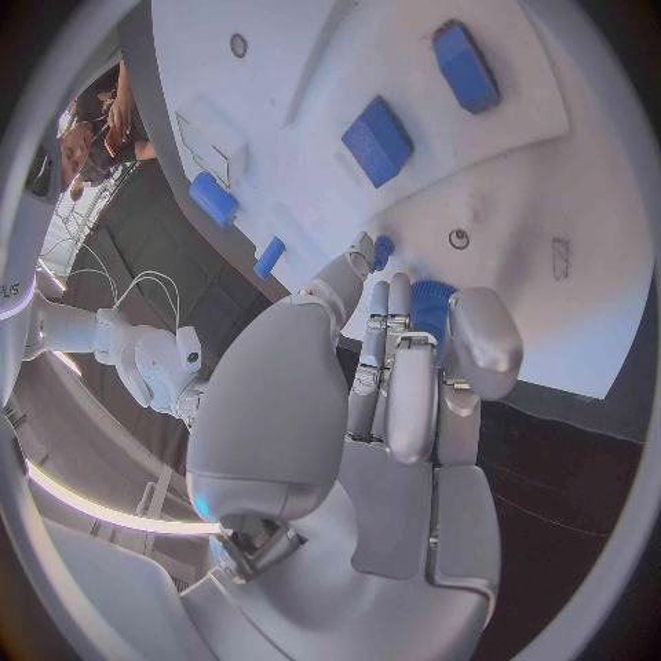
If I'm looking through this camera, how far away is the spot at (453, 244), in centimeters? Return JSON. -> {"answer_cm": 7.1}
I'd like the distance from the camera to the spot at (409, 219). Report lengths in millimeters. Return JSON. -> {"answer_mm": 96}
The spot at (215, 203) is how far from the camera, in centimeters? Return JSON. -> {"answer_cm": 17.9}
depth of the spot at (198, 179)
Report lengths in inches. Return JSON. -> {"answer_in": 6.4}
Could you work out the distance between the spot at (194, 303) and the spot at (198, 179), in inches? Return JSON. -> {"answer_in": 40.9}
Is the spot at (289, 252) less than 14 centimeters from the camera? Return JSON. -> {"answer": false}
